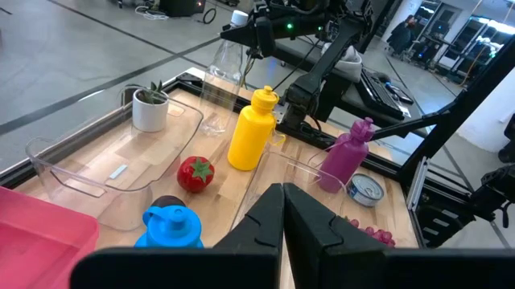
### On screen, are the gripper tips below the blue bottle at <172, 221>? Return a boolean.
False.

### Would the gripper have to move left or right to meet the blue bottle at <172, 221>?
Left, judging by the image.

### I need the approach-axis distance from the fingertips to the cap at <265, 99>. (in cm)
41 cm.

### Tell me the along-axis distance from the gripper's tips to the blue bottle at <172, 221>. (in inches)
Around 3 in forward.

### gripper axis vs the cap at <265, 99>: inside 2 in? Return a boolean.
true

